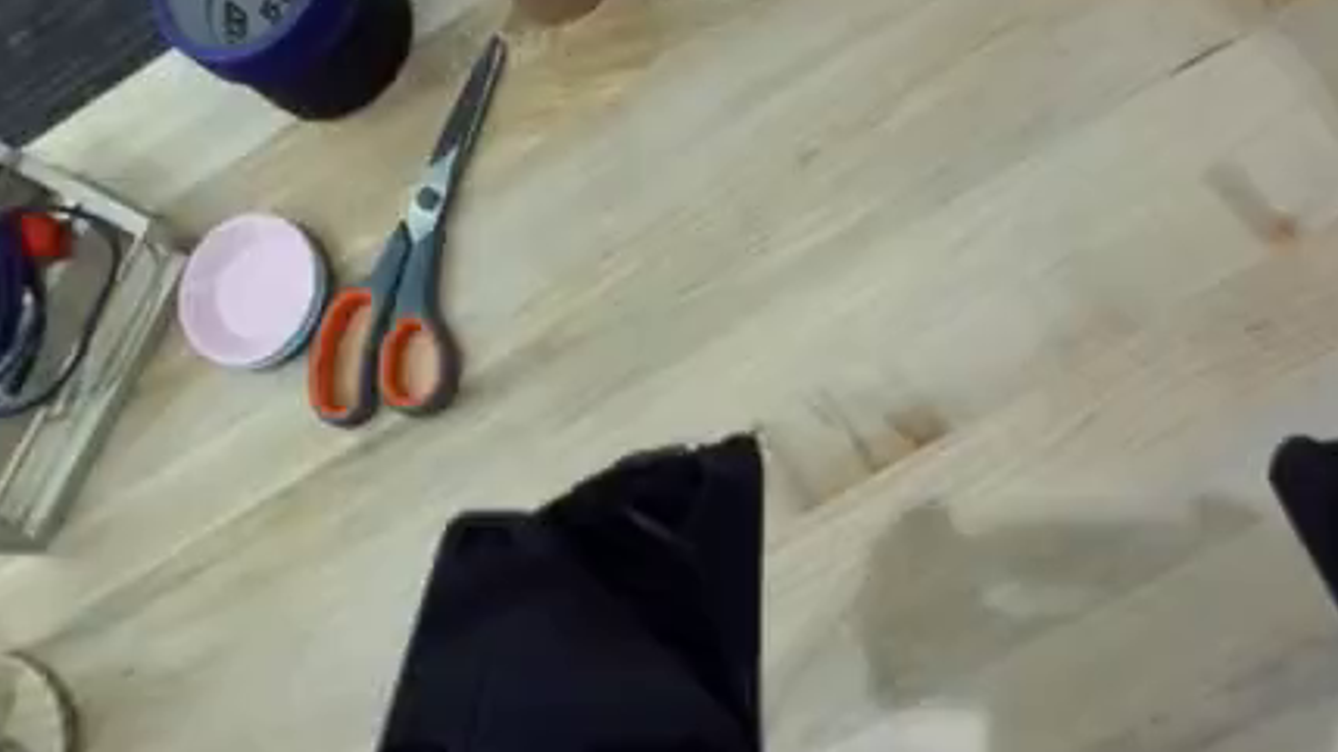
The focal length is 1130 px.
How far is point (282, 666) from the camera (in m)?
0.55
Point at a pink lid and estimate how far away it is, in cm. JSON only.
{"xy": [254, 279], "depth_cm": 58.1}
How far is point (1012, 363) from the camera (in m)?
0.48
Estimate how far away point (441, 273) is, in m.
0.57
